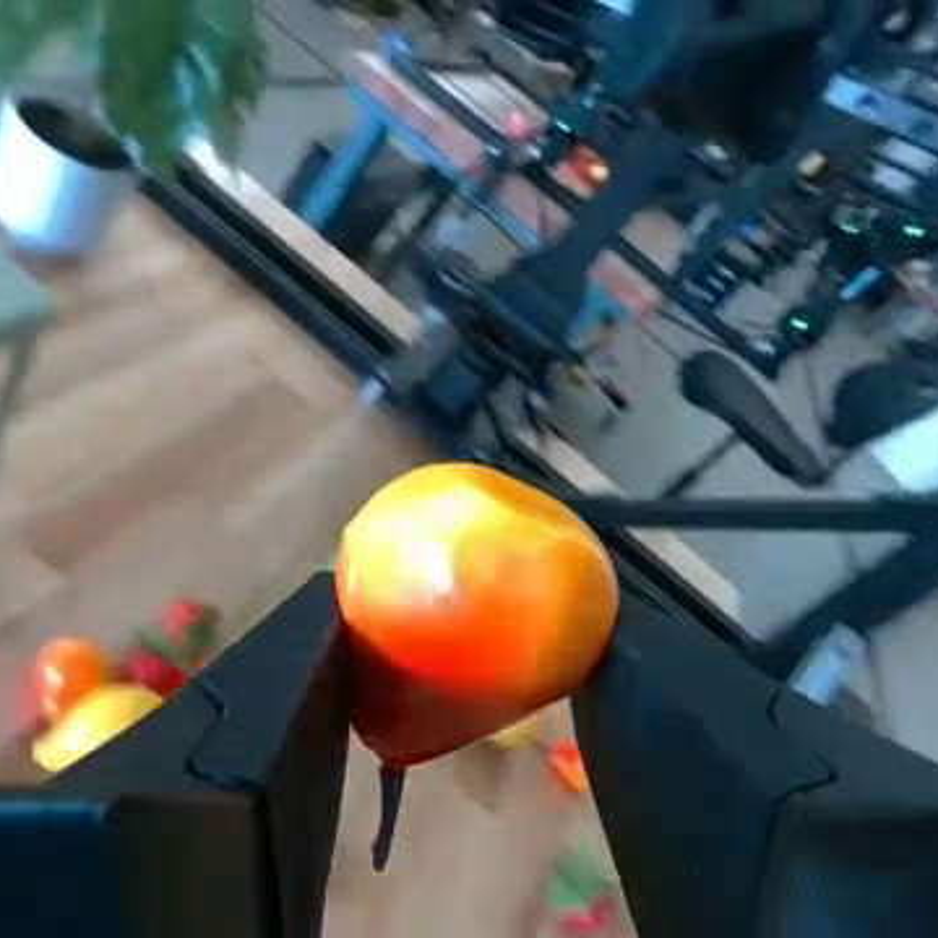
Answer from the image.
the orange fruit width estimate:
27 mm.
